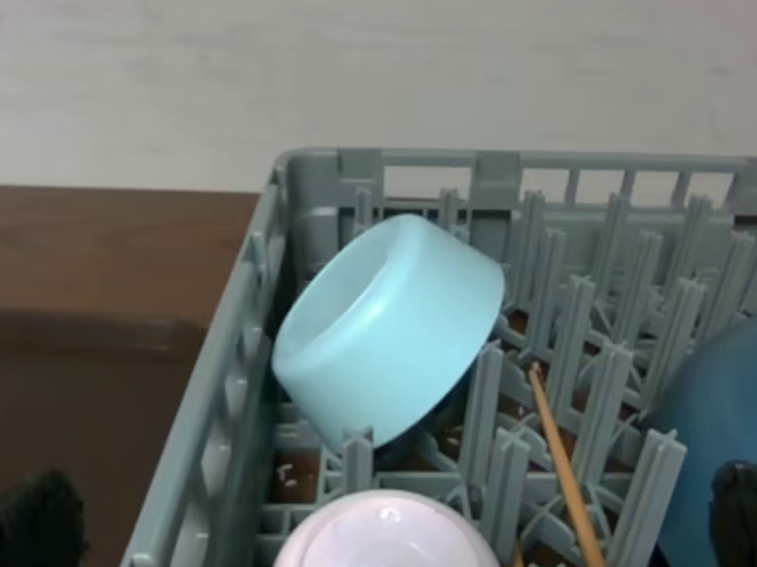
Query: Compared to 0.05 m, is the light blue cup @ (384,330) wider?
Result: yes
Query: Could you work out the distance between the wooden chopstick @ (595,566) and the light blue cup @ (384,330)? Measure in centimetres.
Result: 12 cm
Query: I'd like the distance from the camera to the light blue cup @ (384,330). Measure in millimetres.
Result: 250 mm
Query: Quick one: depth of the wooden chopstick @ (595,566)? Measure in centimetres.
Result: 25 cm
